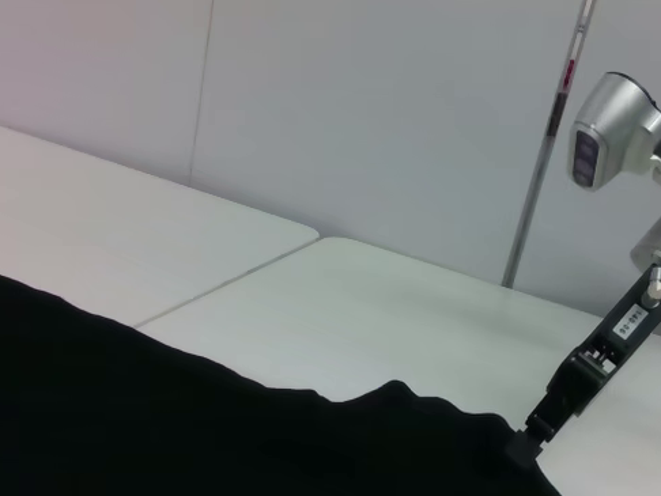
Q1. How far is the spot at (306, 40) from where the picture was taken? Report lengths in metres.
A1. 0.881 m

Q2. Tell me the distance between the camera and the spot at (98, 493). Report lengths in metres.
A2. 0.395 m

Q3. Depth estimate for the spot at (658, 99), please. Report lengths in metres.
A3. 0.771 m

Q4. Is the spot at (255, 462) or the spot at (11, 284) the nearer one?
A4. the spot at (255, 462)

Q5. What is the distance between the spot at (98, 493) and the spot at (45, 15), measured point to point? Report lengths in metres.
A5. 0.740 m

